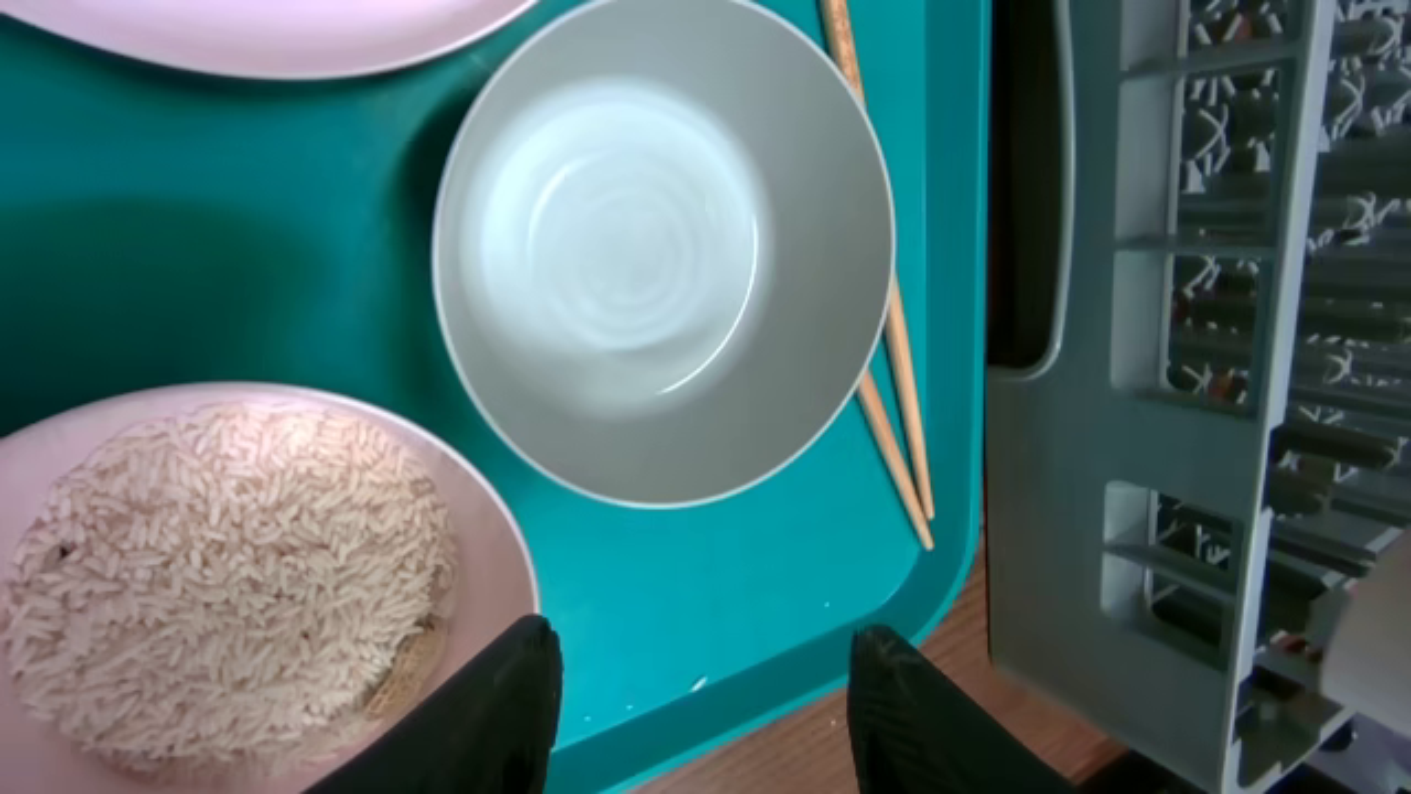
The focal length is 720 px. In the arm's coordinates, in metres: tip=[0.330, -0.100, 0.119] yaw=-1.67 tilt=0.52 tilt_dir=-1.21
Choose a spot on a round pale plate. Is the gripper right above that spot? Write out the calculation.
Round pale plate: pixel (40, 453)
Going straight down, the gripper lands at: (547, 477)
Error right in the image ≈ -0.092 m
Error up in the image ≈ 0.012 m
Image right, in the arm's axes = (cos(yaw), sin(yaw)) = (cos(-1.67), sin(-1.67)) = (-0.099, -0.995)
Image up, in the arm's axes = (-sin(yaw), cos(yaw)) = (0.995, -0.099)
Move = error right * image right + error up * image up = -0.092 * (-0.099, -0.995) + 0.012 * (0.995, -0.099) = (0.021, 0.090) m
Goal = tip + move = (0.330, -0.100) + (0.021, 0.090) = (0.351, -0.010) m
Length of the move = sqrt(0.021^2 + 0.090^2) = 0.092 m
Lined up (within 0.02 m)? 0.092 >= 0.02, so no
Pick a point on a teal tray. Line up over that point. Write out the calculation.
Teal tray: pixel (217, 199)
Going straight down, the gripper lands at: (547, 477)
Error right in the image ≈ -0.061 m
Error up in the image ≈ 0.060 m
Image right, in the arm's axes = (cos(yaw), sin(yaw)) = (cos(-1.67), sin(-1.67)) = (-0.099, -0.995)
Image up, in the arm's axes = (-sin(yaw), cos(yaw)) = (0.995, -0.099)
Move = error right * image right + error up * image up = -0.061 * (-0.099, -0.995) + 0.060 * (0.995, -0.099) = (0.066, 0.055) m
Goal = tip + move = (0.330, -0.100) + (0.066, 0.055) = (0.396, -0.045) m
Length of the move = sqrt(0.066^2 + 0.055^2) = 0.086 m
Lined up already (within 0.02 m)? 0.086 >= 0.02, so no
